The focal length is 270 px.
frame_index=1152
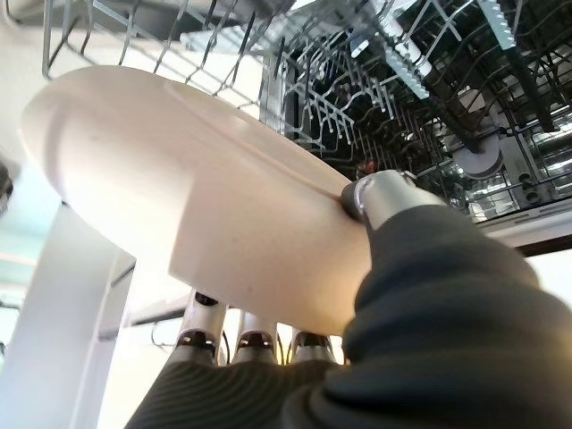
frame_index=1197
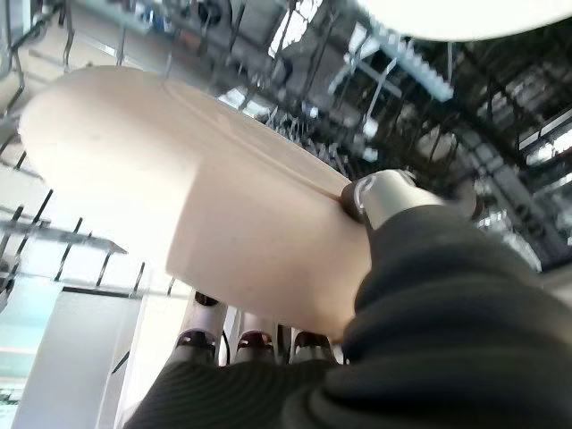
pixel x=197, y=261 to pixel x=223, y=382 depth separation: 22 millimeters
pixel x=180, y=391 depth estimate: 68 millimeters
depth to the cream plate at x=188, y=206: 88 millimeters
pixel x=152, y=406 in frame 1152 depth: 64 millimeters
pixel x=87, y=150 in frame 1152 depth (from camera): 84 millimeters
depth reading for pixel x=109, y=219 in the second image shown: 93 millimeters
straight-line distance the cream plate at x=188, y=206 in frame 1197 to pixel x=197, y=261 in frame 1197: 19 millimeters
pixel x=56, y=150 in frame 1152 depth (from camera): 84 millimeters
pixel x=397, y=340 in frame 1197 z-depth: 46 millimeters
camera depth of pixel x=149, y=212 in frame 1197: 90 millimeters
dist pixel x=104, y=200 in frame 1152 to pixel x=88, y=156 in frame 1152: 14 millimeters
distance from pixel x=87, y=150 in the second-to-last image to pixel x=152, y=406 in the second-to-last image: 74 millimeters
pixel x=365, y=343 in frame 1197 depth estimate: 50 millimeters
